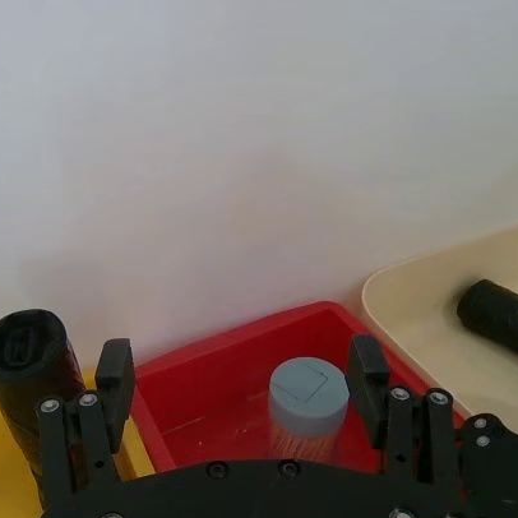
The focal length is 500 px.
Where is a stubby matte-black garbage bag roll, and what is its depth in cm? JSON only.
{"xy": [26, 357], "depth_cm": 23.2}
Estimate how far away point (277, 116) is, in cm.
29.9
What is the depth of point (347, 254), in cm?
39.6
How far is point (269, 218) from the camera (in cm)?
33.8
